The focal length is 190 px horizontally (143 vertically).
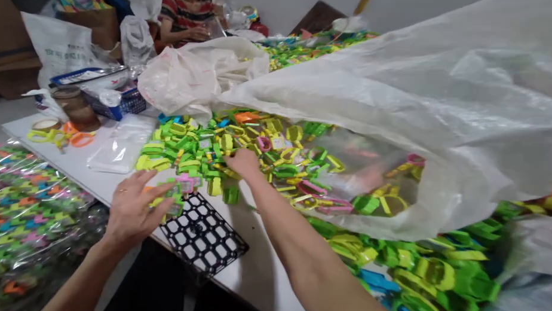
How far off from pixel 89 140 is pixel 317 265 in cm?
62.1

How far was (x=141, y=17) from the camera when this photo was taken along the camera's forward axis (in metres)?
1.17

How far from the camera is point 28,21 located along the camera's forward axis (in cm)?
63.6

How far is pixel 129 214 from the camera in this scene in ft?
0.67

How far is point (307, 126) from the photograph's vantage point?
58.1 cm

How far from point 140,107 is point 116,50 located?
141.3 cm

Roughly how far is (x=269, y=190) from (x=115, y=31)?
6.684 feet

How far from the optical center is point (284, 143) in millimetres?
527

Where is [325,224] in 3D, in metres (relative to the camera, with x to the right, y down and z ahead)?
(0.090, 0.188, 0.461)

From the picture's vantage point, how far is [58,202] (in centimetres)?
33.4

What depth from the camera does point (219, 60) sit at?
1.973 ft

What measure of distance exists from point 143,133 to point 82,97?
0.21m

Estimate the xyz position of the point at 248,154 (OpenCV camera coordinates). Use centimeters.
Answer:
(-6.3, -0.2, 42.3)

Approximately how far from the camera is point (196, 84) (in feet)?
1.55

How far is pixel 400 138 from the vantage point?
17.09 inches

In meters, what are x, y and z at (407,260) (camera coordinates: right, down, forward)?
(0.217, 0.248, 0.459)

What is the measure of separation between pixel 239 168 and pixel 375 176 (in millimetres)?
291
